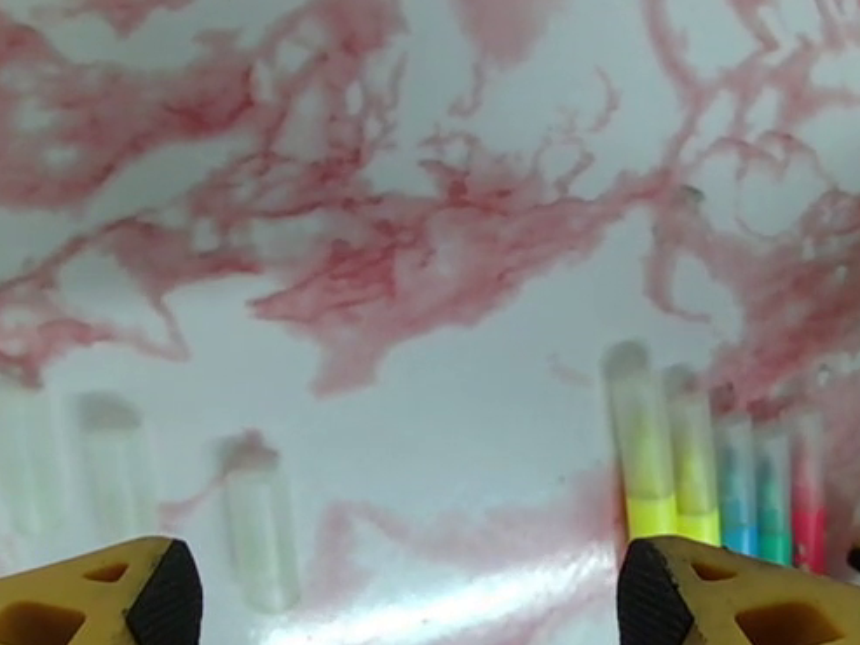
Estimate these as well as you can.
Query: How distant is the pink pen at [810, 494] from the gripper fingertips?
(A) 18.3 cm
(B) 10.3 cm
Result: A
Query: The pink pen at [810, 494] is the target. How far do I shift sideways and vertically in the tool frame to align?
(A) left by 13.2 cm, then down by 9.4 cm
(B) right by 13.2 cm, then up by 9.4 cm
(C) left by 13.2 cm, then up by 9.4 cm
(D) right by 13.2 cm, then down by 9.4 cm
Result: D
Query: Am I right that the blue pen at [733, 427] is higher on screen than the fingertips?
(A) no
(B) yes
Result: B
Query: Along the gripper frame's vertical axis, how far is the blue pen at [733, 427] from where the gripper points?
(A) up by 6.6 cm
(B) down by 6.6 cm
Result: B
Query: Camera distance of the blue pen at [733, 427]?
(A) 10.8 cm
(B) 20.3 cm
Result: B
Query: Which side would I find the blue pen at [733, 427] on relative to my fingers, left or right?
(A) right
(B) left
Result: A
